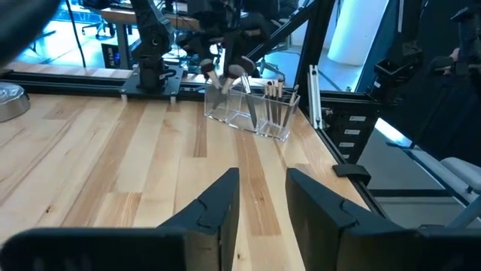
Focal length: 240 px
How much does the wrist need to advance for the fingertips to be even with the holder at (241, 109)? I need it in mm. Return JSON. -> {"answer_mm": 388}
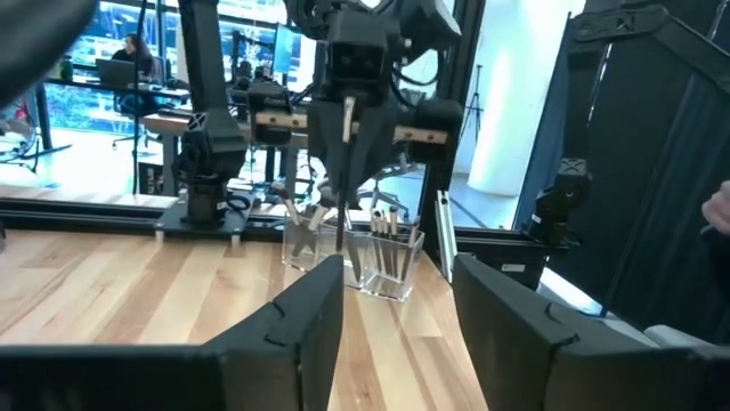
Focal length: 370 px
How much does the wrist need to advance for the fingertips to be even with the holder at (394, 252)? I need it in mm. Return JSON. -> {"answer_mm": 333}
